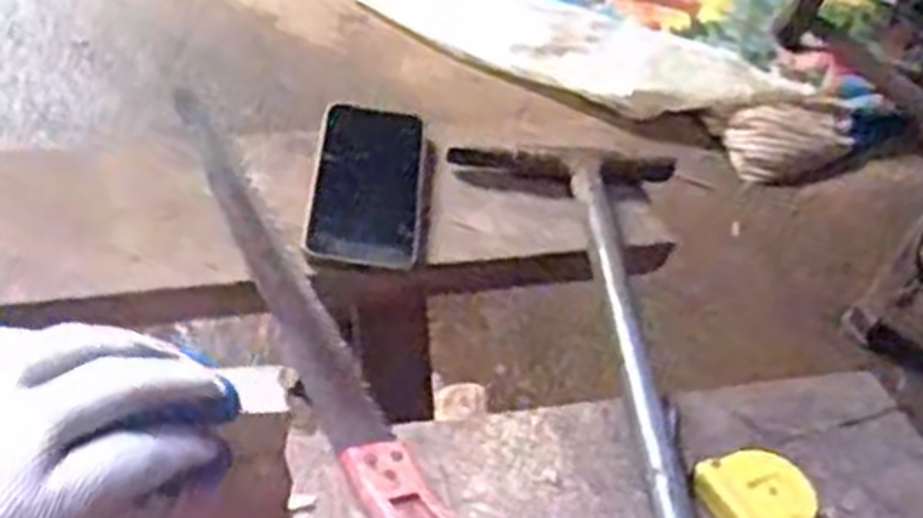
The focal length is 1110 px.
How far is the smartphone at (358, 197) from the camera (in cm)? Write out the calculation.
Edge pixels: (365, 107), (365, 268)
Physical size across the view ≈ 11.2 cm
Apparent size = 268 − 107 = 161 px
Distance = focal length × physical size / apparent size = 1110 × 11.2 / 161 = 77.2 cm
